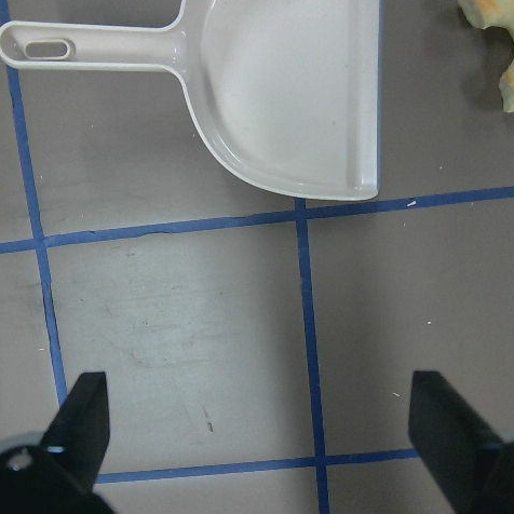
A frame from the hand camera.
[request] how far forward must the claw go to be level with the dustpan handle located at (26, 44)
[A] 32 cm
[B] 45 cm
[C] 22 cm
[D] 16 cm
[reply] C
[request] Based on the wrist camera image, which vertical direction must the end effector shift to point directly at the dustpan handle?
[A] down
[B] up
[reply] B
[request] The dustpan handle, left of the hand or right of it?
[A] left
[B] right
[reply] A
